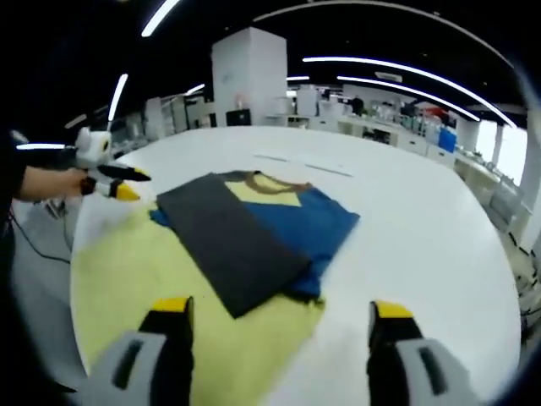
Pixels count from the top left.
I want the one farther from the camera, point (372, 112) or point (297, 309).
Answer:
Point (372, 112).
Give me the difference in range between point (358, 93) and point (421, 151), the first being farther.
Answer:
Approx. 3148mm.
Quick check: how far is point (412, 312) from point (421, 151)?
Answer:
Approx. 2259mm.
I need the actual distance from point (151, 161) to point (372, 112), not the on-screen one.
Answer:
Approx. 5852mm.
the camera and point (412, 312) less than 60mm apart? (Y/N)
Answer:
N.
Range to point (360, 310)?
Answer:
Approx. 133mm.
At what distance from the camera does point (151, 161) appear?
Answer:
Approx. 635mm.
